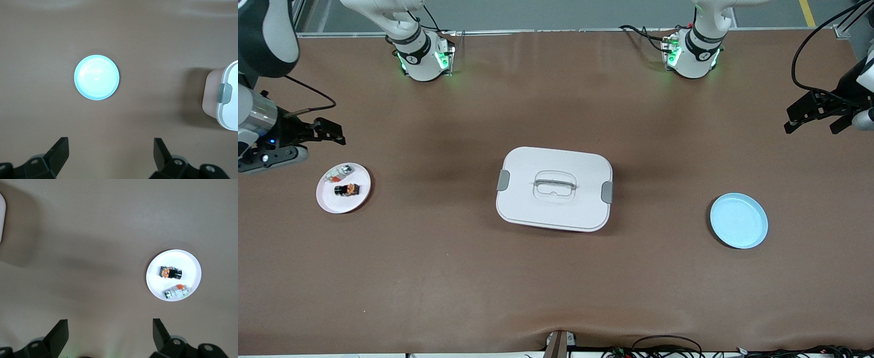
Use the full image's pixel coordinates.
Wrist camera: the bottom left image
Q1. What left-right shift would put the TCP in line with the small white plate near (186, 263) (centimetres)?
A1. 23.9 to the right

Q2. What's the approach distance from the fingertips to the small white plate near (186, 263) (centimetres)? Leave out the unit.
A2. 32.7

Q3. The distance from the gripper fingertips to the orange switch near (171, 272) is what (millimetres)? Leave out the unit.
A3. 360

